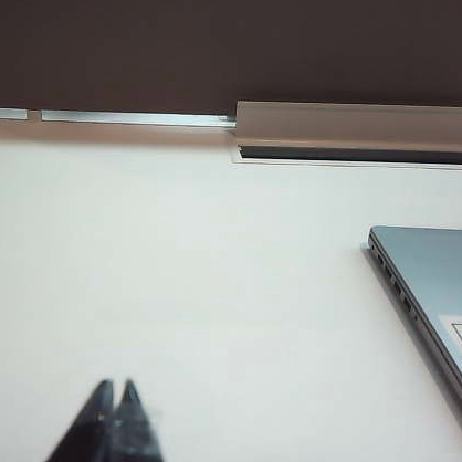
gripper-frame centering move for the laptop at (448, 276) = Right: 9 inches, then down: 7 inches
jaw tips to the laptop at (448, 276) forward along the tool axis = 10 inches
